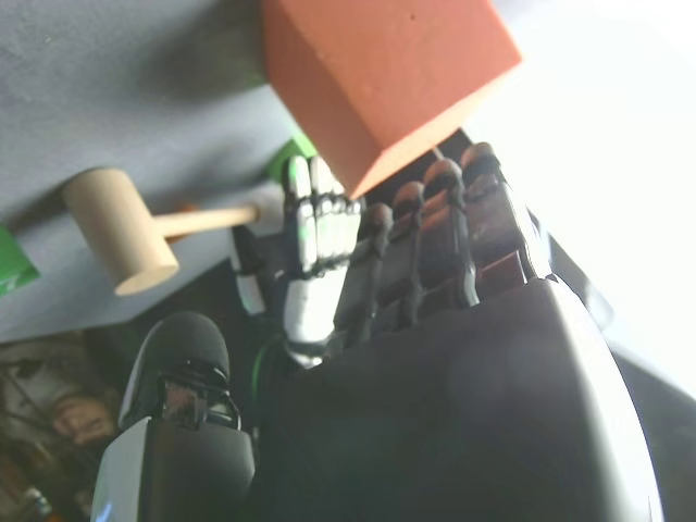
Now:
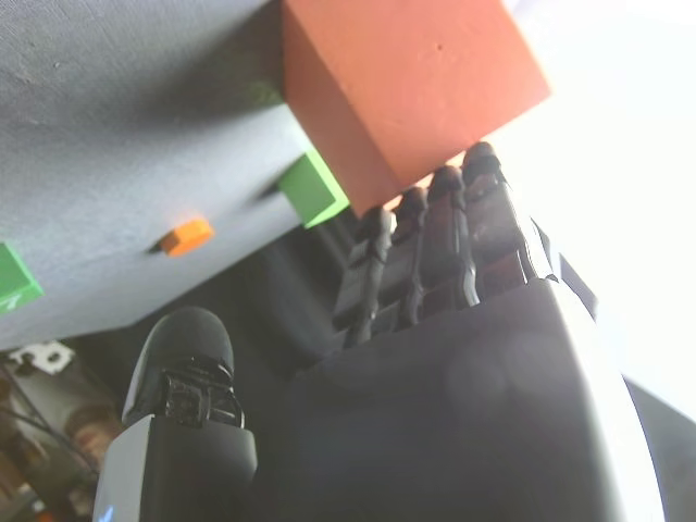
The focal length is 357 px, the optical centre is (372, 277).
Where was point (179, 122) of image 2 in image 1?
[166, 101]
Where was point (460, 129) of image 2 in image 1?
[435, 95]
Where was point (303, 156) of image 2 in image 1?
[291, 140]
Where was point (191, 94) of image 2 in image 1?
[177, 72]
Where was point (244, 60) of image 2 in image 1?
[226, 38]
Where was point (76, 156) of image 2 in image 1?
[68, 134]
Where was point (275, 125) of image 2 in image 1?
[260, 107]
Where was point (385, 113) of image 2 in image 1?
[362, 81]
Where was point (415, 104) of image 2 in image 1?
[391, 72]
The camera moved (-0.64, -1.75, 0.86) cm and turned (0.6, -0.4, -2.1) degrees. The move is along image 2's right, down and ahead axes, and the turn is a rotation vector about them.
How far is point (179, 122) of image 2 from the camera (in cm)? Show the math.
Match in image 1: (166, 101)
Lens distortion: small
Corrected for the turn = (166, 101) rotated by (-0.6, 0.4, 2.1) degrees = (177, 99)
Parallax in y = 99 - 122 = -23 px
Pixels from centre = 99 - 277 = -178 px
Depth = (focal length * move down - pixels from centre * move ahead) / parallax = (357 * (-1.75) - (-178) * 0.86) / (-23) = (-624.75 - (-153.08)) / (-23) = -471.67 / (-23) = 20.5 cm
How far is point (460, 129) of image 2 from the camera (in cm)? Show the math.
Match in image 1: (435, 95)
Lens distortion: small
Corrected for the turn = (435, 95) rotated by (-0.6, 0.4, 2.1) degrees = (444, 102)
Parallax in y = 102 - 129 = -27 px
Pixels from centre = 102 - 277 = -175 px
Depth = (focal length * move down - pixels from centre * move ahead) / parallax = (357 * (-1.75) - (-175) * 0.86) / (-27) = (-624.75 - (-150.5)) / (-27) = -474.25 / (-27) = 17.6 cm
